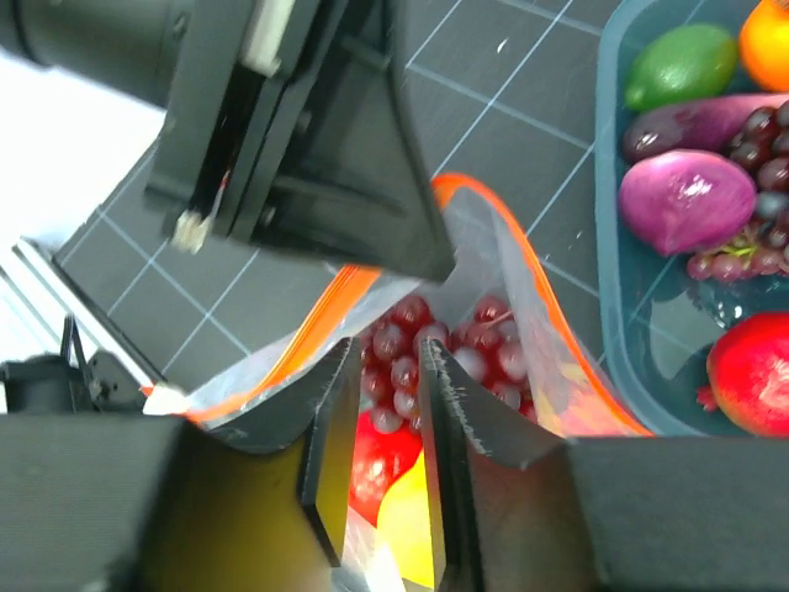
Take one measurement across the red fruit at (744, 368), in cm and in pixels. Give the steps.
True size ≈ 6.5 cm
Edges: (744, 321), (744, 428)
Size in pixels = 428 − 321 = 107 px
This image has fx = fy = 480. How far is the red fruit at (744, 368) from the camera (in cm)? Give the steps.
Distance = focal length × true size / size in pixels = 480 × 6.5 / 107 = 29.2 cm
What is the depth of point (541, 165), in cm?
42.1
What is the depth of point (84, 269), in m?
0.54
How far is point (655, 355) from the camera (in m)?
0.35
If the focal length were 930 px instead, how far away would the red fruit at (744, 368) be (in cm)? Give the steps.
Distance = focal length × true size / size in pixels = 930 × 6.5 / 107 = 56.5 cm
